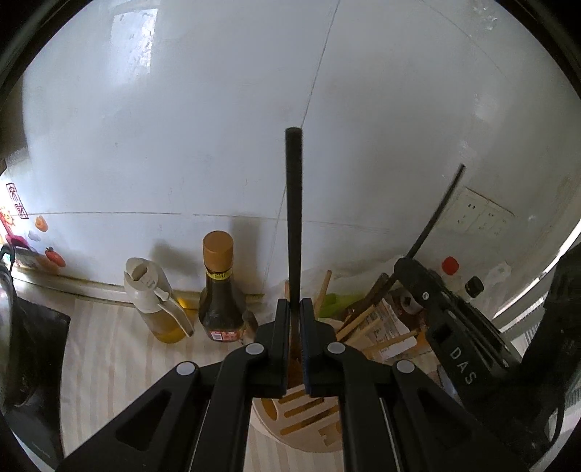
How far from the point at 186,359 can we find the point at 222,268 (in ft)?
0.76

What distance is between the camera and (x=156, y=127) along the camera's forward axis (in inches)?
6.27

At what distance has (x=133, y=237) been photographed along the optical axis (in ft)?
0.83

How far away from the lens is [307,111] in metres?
0.17

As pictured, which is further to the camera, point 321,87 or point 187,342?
point 187,342

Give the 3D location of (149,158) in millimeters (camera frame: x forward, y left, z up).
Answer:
(181, 144, 91)

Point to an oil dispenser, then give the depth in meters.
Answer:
(156,301), 0.241 meters

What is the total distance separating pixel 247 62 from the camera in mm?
132

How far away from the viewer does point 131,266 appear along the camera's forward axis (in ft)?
0.74

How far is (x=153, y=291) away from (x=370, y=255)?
32.3cm

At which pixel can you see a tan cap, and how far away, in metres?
(218, 252), 0.214 metres

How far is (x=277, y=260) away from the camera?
329 millimetres

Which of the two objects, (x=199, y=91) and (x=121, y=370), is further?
(x=121, y=370)

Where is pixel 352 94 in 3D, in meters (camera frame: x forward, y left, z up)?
(0.162, -0.057, 0.139)

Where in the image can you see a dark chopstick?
[292, 218]

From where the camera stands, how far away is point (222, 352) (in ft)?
1.16

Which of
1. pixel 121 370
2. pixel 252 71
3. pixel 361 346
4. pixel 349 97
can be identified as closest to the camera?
pixel 252 71

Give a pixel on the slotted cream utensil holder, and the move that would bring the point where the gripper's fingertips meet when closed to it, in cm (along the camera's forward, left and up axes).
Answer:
(301,418), offset (2.2, -1.0, -11.7)

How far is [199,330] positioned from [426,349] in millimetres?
467

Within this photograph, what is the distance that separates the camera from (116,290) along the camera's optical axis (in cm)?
32.9

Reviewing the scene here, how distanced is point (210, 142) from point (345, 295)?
28.9 centimetres
